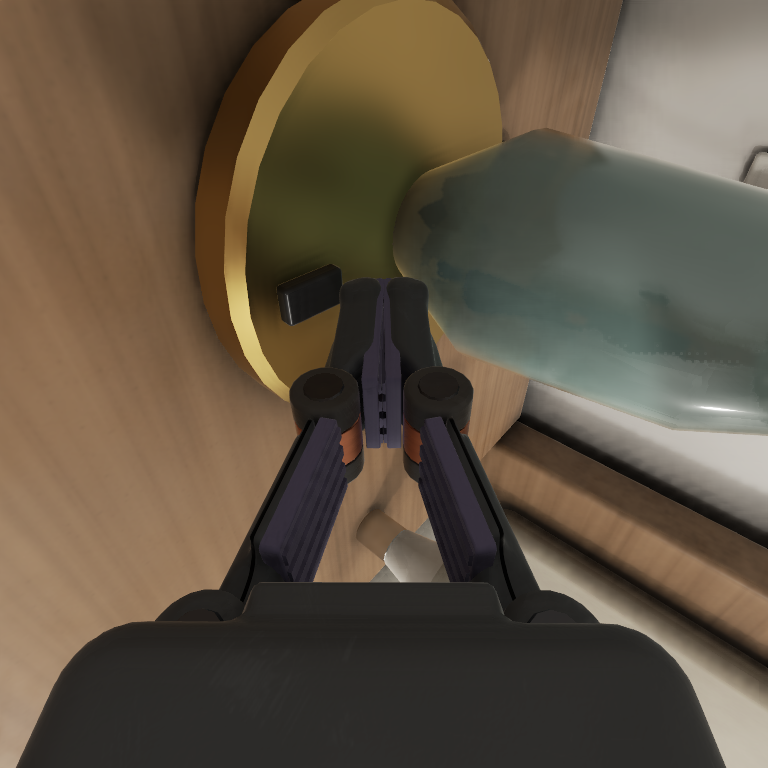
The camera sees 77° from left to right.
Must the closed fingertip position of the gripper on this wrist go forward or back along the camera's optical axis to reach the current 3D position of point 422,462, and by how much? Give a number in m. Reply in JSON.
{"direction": "back", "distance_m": 0.035}

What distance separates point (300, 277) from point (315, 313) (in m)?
0.012

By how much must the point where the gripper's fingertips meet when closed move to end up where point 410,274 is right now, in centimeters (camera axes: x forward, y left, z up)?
(3.6, -0.9, 2.7)

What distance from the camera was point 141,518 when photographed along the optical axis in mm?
171

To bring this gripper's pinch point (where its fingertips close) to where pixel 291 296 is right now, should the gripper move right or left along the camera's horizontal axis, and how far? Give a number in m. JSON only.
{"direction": "left", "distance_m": 0.027}

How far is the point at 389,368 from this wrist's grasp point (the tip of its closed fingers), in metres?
0.029

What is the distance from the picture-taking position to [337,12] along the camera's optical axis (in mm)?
124

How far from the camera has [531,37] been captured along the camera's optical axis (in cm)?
23.0

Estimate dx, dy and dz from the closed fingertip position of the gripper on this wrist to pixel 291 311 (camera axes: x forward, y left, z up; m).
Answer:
(0.009, 0.028, 0.009)

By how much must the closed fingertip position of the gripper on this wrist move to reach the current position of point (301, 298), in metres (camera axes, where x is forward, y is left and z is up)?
(0.009, 0.025, 0.013)

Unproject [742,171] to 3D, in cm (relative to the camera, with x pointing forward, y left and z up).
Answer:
(30.2, -22.5, 13.3)

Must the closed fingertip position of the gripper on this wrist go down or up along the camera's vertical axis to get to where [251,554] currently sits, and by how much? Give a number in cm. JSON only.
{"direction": "down", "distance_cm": 4.1}

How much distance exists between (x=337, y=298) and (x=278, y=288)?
0.069 ft

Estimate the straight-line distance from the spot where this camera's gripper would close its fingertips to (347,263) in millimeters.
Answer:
42

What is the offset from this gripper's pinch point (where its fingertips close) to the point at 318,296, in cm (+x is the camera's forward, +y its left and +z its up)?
(1.4, 2.0, 1.5)

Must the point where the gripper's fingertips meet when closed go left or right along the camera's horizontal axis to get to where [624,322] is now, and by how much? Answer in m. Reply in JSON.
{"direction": "right", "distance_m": 0.061}

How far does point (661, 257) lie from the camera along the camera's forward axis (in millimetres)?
116

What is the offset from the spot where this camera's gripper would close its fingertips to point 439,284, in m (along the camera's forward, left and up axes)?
(0.016, -0.017, 0.019)

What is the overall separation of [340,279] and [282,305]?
21mm

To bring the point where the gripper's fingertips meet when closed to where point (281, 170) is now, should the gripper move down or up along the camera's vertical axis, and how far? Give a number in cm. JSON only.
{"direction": "up", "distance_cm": 4.4}
